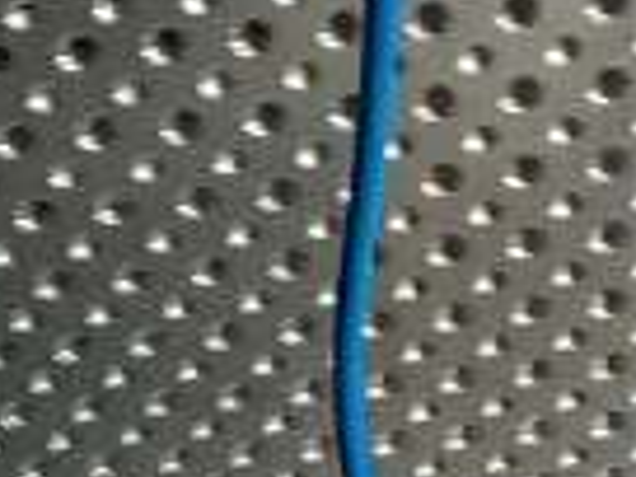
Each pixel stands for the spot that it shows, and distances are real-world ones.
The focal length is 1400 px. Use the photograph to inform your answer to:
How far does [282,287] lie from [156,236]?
3.4 centimetres

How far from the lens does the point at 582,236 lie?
34.7 centimetres

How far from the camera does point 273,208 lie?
34.8 centimetres

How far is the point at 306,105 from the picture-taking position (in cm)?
33.3

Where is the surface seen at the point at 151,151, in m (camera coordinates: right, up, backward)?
(-0.039, 0.020, -0.342)

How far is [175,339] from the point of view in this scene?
1.211 feet

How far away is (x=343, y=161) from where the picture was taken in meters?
0.340

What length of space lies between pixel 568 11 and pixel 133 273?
127 millimetres

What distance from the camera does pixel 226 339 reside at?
1.218ft

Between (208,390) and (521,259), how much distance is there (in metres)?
0.092

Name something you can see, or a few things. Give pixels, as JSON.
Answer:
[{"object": "blue cable", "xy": [357, 259]}]

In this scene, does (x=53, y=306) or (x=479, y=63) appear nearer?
(x=479, y=63)

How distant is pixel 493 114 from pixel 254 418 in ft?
0.358

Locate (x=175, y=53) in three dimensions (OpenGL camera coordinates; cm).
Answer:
(-3.2, 4.2, -33.2)

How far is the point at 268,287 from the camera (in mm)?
360

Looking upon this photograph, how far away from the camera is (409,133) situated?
1.101 ft
